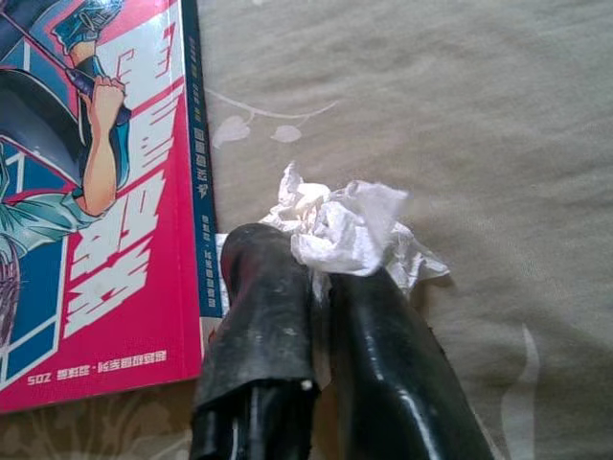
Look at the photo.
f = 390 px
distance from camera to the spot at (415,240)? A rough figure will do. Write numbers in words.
one hundred fourteen millimetres
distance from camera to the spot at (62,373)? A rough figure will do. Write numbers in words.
one hundred twenty millimetres
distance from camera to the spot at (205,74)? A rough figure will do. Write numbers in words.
one hundred fifty-six millimetres
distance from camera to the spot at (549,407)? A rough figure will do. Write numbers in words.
one hundred three millimetres
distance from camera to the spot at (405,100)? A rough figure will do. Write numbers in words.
one hundred thirty-three millimetres
